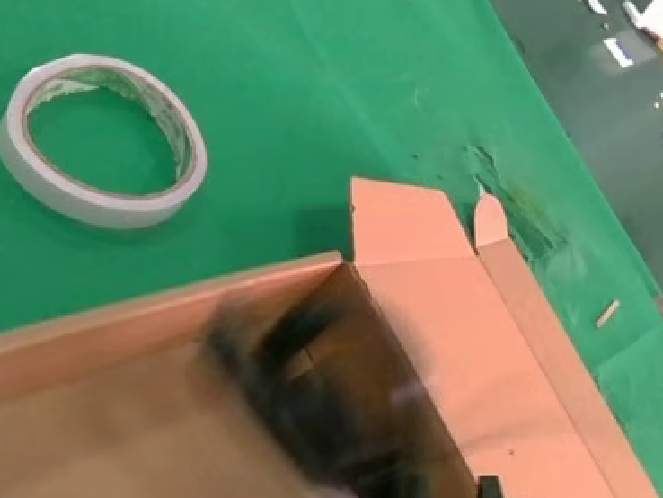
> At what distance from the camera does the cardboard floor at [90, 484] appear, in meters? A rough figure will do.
Roughly 0.27 m.
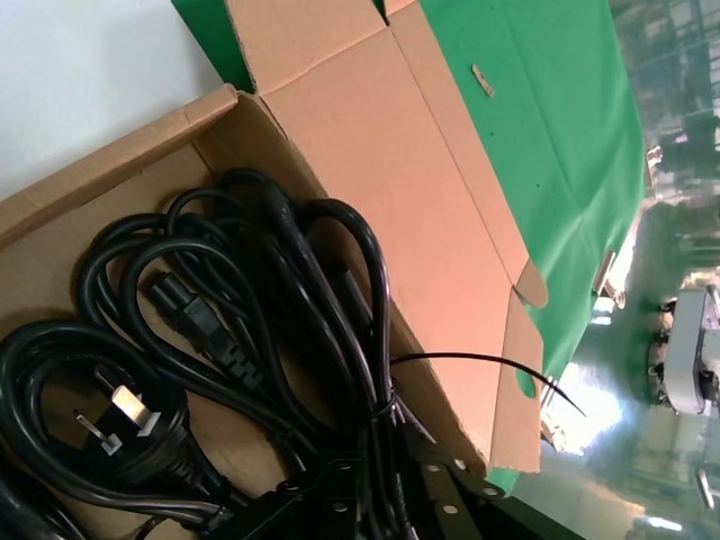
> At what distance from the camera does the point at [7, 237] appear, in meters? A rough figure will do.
Roughly 0.13 m.
